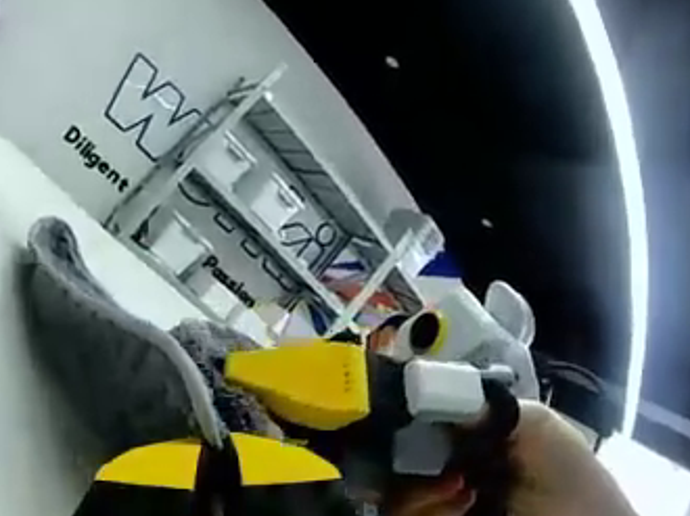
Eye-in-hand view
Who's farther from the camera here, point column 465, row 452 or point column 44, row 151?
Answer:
Point column 44, row 151
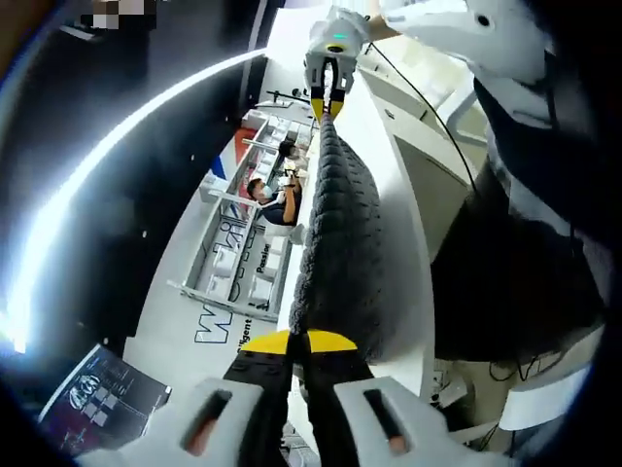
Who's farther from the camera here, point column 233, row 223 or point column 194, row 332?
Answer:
Point column 233, row 223
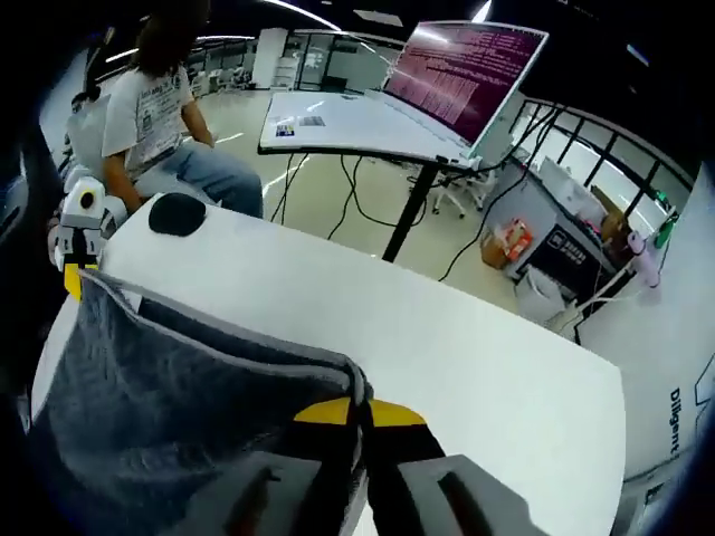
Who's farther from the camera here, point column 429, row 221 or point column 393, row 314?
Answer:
Point column 429, row 221
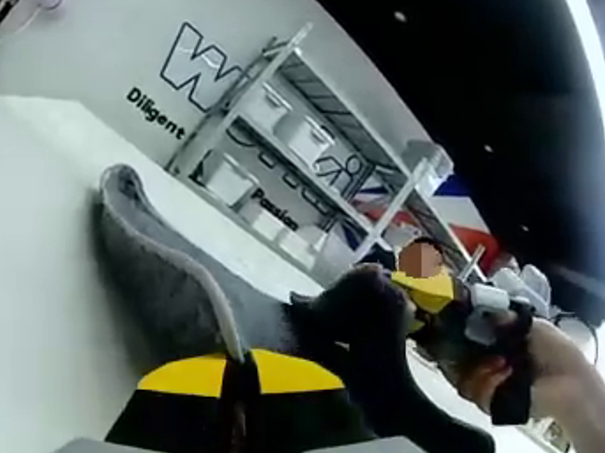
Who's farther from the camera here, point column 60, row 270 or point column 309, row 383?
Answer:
Point column 60, row 270
